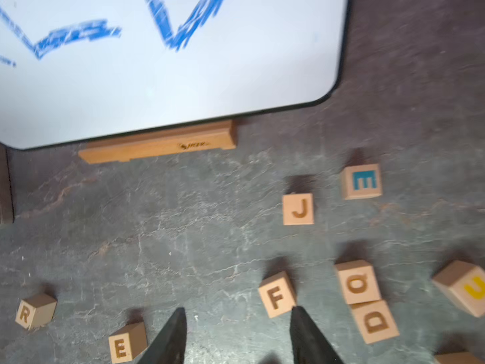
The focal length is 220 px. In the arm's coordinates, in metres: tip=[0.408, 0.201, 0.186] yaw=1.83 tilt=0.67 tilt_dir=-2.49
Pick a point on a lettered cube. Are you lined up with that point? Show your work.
Lettered cube: at (463, 280)
Where the gripper would land if it went straight down: (280, 265)
Error right in the image: about 0.154 m
Error up in the image: about -0.003 m
Image right, in the arm's axes = (cos(yaw), sin(yaw)) = (cos(1.83), sin(1.83)) = (-0.256, 0.967)
Image up, in the arm's axes = (-sin(yaw), cos(yaw)) = (-0.967, -0.256)
Move = error right * image right + error up * image up = 0.154 * (-0.256, 0.967) + (-0.003) * (-0.967, -0.256) = (-0.037, 0.150) m
Target = tip + move = (0.408, 0.201) + (-0.037, 0.150) = (0.371, 0.351) m
Length of the move = sqrt((-0.037)^2 + 0.150^2) = 0.154 m
Lined up (within 0.02 m)? 0.154 >= 0.02, so no
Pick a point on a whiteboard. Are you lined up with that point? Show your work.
Whiteboard: at (48, 71)
Where the gripper would land if it went straight down: (280, 265)
Error right in the image: about -0.190 m
Error up in the image: about 0.169 m
Image right, in the arm's axes = (cos(yaw), sin(yaw)) = (cos(1.83), sin(1.83)) = (-0.256, 0.967)
Image up, in the arm's axes = (-sin(yaw), cos(yaw)) = (-0.967, -0.256)
Move = error right * image right + error up * image up = -0.190 * (-0.256, 0.967) + 0.169 * (-0.967, -0.256) = (-0.115, -0.227) m
Target = tip + move = (0.408, 0.201) + (-0.115, -0.227) = (0.293, -0.026) m
Length of the move = sqrt((-0.115)^2 + (-0.227)^2) = 0.254 m
Lined up (within 0.02 m)? 0.254 >= 0.02, so no
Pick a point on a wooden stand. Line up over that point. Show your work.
Wooden stand: at (214, 135)
Where the gripper would land if it went straight down: (280, 265)
Error right in the image: about -0.056 m
Error up in the image: about 0.125 m
Image right, in the arm's axes = (cos(yaw), sin(yaw)) = (cos(1.83), sin(1.83)) = (-0.256, 0.967)
Image up, in the arm's axes = (-sin(yaw), cos(yaw)) = (-0.967, -0.256)
Move = error right * image right + error up * image up = -0.056 * (-0.256, 0.967) + 0.125 * (-0.967, -0.256) = (-0.107, -0.086) m
Target = tip + move = (0.408, 0.201) + (-0.107, -0.086) = (0.301, 0.115) m
Length of the move = sqrt((-0.107)^2 + (-0.086)^2) = 0.137 m
Already lined up (within 0.02 m)? 0.137 >= 0.02, so no
